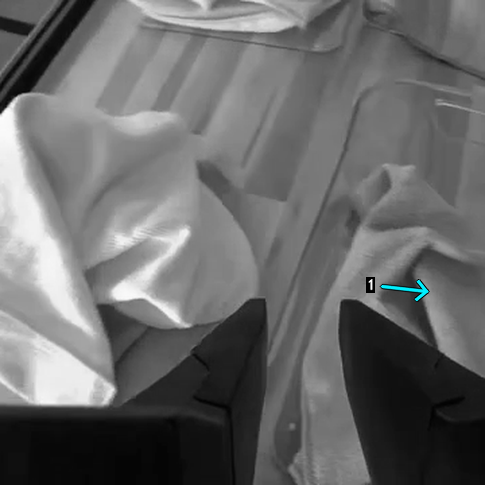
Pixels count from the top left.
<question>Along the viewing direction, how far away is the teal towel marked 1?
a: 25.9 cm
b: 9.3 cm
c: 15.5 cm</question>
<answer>a</answer>
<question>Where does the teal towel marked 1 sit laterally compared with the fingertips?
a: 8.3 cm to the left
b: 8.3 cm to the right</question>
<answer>b</answer>
